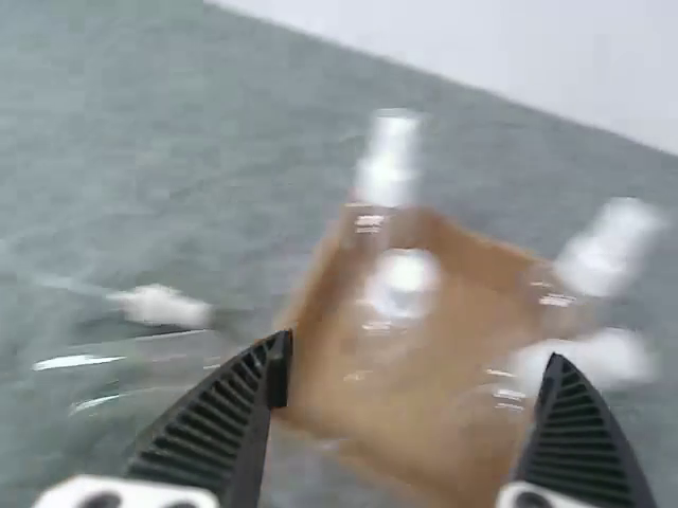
- Between the spot at (211,173) and the spot at (525,76), which is nearer the lens? Tell me briefly.
- The spot at (211,173) is nearer.
- From the camera's viewpoint, is the spot at (601,430) closer in than the spot at (51,334)?
- Yes.
- Say how far the spot at (211,173) is from the spot at (525,76). No need to be exact. Tell me briefly.
- About 29 cm, straight-line.
- I want to know how far the spot at (125,309) is from the camera. No need to be exact. Tell me briefly.
- The depth is 30 cm.
- Is the spot at (619,360) less than 60 cm out from the lens?
- Yes.
- Let me know whether the spot at (564,478) is farther from the camera than 20 cm.
- No.
